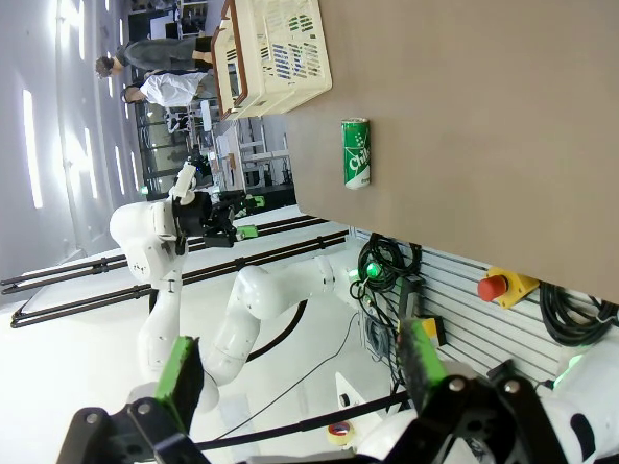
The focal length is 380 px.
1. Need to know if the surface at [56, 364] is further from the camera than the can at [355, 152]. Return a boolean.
True
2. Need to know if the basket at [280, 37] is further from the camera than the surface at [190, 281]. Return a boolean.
False
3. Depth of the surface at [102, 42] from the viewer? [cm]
532.0 centimeters.
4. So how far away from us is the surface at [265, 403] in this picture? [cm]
200.9 centimeters.
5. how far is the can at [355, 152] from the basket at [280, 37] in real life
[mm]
310 millimeters.
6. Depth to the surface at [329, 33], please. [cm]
75.8 centimeters.
